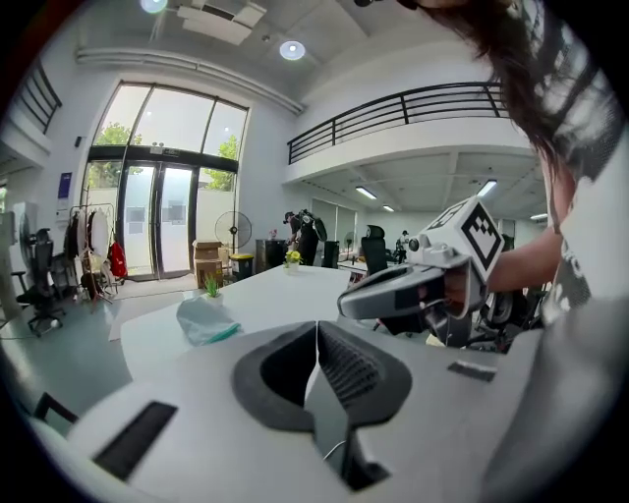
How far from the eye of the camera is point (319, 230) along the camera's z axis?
8.845 ft

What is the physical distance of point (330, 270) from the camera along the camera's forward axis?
115.2 centimetres

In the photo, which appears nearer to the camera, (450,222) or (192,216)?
(450,222)

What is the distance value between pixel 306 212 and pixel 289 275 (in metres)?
1.852

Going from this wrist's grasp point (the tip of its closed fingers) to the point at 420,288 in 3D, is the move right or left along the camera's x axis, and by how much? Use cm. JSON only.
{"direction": "right", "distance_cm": 8.9}

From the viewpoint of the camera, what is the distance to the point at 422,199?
4598 millimetres

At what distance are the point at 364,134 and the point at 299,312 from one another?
3244mm

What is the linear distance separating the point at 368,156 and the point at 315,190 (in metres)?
2.670

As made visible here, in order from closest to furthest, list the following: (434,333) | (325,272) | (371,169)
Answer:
(434,333)
(325,272)
(371,169)

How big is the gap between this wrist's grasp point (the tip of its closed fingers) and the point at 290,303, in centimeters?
52.2

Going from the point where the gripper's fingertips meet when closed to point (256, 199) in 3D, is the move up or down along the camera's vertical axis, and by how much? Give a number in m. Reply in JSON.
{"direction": "up", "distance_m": 1.254}

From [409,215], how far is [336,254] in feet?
11.723

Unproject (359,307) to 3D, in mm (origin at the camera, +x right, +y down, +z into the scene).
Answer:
(43, 57, 135)

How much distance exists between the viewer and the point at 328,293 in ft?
2.340

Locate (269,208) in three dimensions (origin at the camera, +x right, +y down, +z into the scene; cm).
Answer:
(-116.8, -104.5, 363.6)

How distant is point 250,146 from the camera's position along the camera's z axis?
2.988 m

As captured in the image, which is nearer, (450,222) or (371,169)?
(450,222)

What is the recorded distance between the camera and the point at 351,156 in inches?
94.99

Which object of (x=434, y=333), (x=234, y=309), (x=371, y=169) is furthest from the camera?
(x=371, y=169)

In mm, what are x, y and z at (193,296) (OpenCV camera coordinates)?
(-1922, 741, 1881)

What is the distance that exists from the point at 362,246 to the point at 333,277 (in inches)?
28.21

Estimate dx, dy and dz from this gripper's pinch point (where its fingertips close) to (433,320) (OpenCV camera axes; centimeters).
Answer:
(12.2, 2.5, 1.7)

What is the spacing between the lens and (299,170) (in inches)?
133.68

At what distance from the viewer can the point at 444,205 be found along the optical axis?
437.9cm

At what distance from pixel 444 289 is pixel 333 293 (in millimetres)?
620

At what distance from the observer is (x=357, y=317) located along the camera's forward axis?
135mm

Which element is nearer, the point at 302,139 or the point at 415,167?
the point at 415,167
